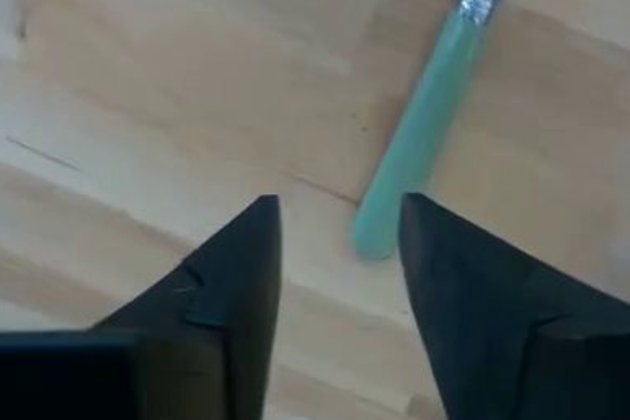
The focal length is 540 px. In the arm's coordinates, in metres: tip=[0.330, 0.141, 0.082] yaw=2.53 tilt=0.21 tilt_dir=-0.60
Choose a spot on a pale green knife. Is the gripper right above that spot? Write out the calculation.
Pale green knife: at (423, 128)
Where the gripper would land: (381, 99)
Offset right in the picture ≈ 0.016 m
Offset up in the picture ≈ -0.009 m
Picture right, in the arm's axes = (cos(yaw), sin(yaw)) = (cos(2.53), sin(2.53)) = (-0.819, 0.574)
Picture up, in the arm's axes = (-sin(yaw), cos(yaw)) = (-0.574, -0.819)
Move = offset right × picture right + offset up × picture up = 0.016 × (-0.819, 0.574) + (-0.009) × (-0.574, -0.819) = (-0.008, 0.017) m
Goal = tip + move = (0.330, 0.141) + (-0.008, 0.017) = (0.322, 0.158) m
Length of the move = √((-0.008)² + 0.017²) = 0.019 m
Lined up (within 0.02 m)? 0.019 < 0.02, so yes
